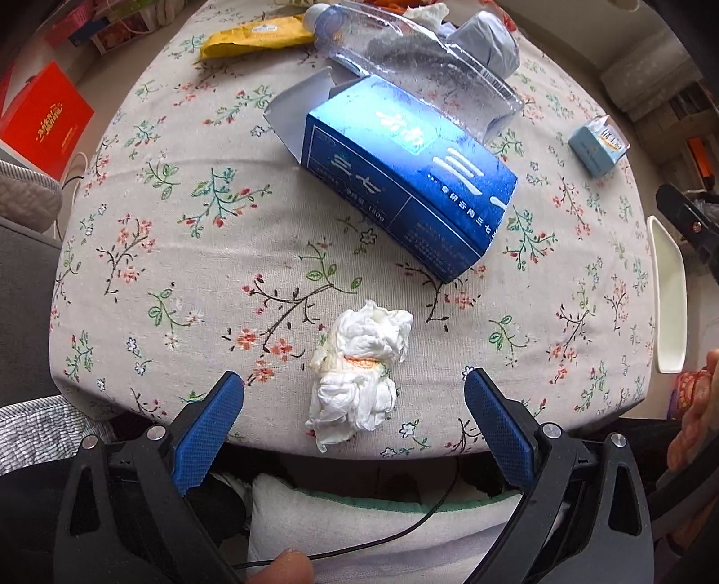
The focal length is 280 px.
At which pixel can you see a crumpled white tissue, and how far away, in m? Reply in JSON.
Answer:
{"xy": [357, 373], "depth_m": 0.112}

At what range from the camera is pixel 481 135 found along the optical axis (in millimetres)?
145

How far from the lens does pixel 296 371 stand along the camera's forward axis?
0.451ft

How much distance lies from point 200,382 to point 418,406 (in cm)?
12.1

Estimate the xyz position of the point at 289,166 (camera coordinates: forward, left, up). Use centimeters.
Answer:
(14.8, 3.8, 7.8)

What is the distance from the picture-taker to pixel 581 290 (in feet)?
0.540

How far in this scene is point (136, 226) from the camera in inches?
5.25

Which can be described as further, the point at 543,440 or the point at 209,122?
the point at 209,122

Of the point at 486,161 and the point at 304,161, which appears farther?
the point at 304,161

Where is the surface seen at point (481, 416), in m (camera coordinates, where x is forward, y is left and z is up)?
(0.092, -0.049, -0.046)

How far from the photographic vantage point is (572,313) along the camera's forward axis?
0.528 feet

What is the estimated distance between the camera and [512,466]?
0.063 m

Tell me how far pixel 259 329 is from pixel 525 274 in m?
0.167

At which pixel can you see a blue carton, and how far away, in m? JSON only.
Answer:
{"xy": [404, 179], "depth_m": 0.111}

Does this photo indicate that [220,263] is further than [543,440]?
Yes

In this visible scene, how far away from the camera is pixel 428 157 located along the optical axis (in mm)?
114

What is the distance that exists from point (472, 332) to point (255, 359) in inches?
4.76

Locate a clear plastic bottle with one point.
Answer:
(422, 67)

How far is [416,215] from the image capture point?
0.123 m

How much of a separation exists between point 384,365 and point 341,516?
164 mm
